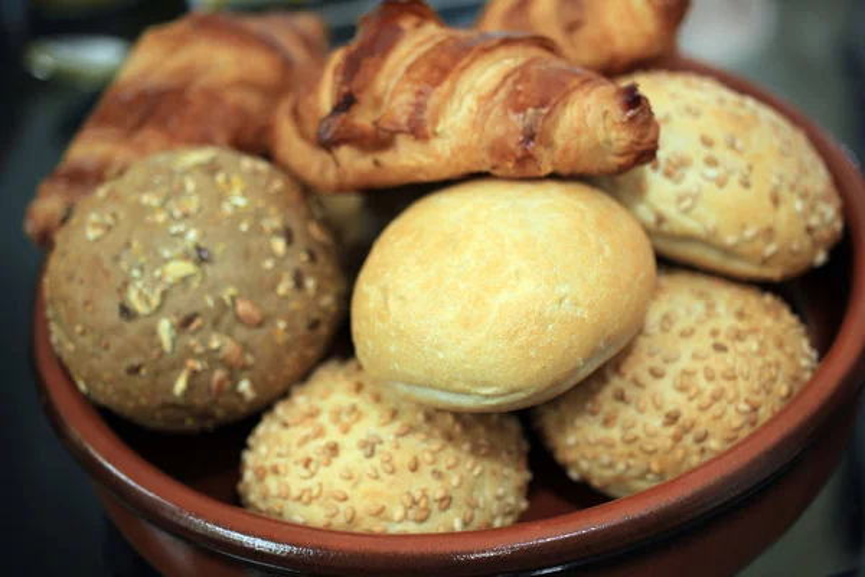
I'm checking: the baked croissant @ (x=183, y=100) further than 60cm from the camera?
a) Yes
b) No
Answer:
b
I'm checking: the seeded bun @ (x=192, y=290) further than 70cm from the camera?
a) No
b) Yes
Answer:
a
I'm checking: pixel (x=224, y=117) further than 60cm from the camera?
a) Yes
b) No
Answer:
b
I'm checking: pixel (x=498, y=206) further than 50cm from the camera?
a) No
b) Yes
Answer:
a
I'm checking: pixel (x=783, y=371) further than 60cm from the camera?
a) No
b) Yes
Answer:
a
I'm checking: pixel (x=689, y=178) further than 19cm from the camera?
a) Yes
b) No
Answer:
a
